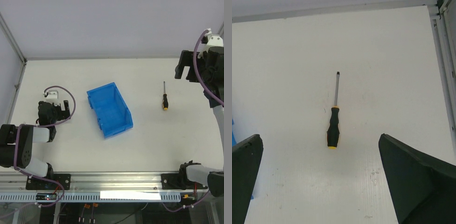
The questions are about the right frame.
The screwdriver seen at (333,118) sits 33.4 cm from the gripper's fingertips.
